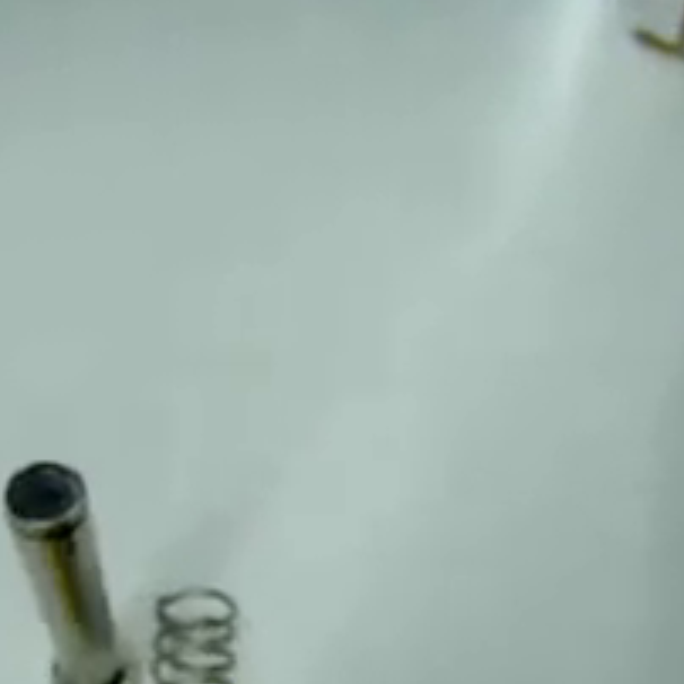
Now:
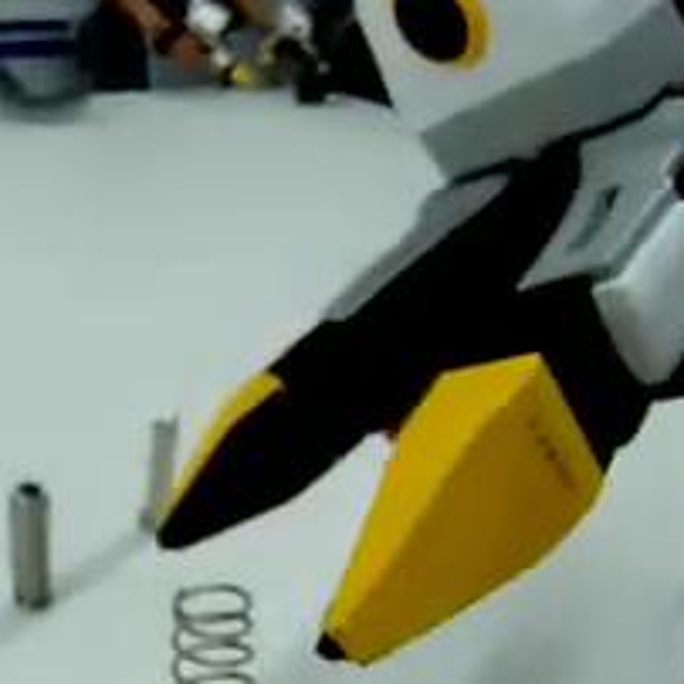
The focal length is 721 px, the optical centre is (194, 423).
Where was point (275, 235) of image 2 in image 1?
[192, 47]
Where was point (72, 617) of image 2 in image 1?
out of view
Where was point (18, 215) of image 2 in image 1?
out of view
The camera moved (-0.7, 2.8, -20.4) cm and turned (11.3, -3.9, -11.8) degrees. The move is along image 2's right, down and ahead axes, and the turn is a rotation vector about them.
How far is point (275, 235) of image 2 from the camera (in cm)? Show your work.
Match in image 1: (192, 47)
Lens distortion: too large to triangulate
Depth ≈ 68.0 cm
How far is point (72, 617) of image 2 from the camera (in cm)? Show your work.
Match in image 1: out of view, so can't triangulate
Depth ≈ 27.4 cm
